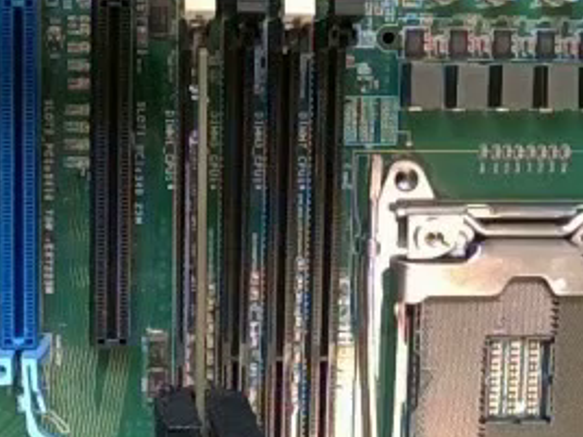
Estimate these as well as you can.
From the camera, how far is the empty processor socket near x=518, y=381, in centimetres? Somewhere near 21.6 centimetres.
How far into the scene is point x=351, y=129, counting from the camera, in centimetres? Approximately 20.1 centimetres.
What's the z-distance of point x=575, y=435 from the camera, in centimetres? About 22.1 centimetres from the camera.
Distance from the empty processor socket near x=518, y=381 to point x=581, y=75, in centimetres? Estimated: 7.3 centimetres.
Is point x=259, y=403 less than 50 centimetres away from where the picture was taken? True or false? true
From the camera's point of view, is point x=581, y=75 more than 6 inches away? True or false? true
